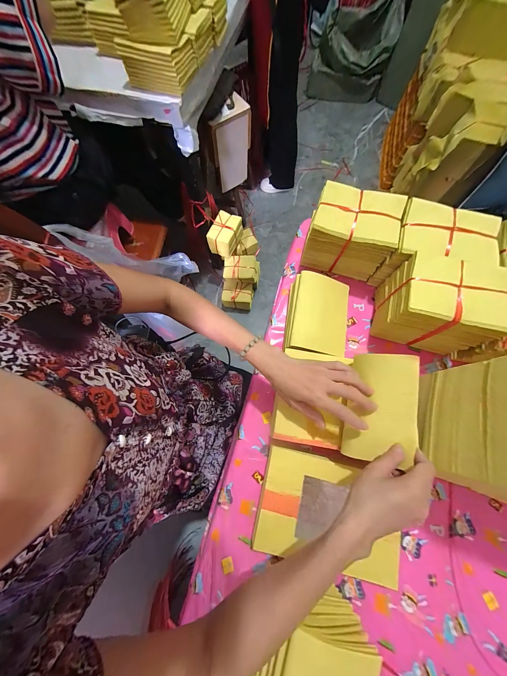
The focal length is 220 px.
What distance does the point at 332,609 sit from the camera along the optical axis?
319mm

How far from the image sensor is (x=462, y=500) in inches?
16.05

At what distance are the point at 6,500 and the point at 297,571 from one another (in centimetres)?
29.5

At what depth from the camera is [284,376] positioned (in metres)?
0.340

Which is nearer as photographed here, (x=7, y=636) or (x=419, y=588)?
(x=7, y=636)

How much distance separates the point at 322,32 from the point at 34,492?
2848 mm

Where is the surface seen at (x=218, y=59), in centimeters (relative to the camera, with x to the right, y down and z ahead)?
(-11.1, -88.9, 70.7)

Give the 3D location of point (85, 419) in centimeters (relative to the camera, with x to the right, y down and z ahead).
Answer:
(-15.0, 7.3, 19.7)

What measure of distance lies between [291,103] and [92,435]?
5.522 ft

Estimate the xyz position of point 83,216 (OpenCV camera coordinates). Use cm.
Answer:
(-53.5, -38.1, 69.5)

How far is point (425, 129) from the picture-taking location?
1112mm

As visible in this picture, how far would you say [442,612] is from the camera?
0.363 meters

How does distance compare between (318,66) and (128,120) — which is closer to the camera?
(128,120)

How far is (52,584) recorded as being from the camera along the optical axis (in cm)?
17.5

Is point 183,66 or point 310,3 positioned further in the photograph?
point 310,3

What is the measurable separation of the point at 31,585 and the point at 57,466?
7.7 centimetres

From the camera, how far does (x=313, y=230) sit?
42.9 cm

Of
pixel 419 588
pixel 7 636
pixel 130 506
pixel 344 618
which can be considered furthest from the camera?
pixel 419 588

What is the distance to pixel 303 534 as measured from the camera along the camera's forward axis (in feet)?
1.177

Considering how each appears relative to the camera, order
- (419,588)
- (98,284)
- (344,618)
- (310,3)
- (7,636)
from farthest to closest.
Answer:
(310,3), (419,588), (344,618), (98,284), (7,636)

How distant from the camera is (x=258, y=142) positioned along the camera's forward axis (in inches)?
53.01

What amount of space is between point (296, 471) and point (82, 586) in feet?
0.983

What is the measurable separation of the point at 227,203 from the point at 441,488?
1509mm
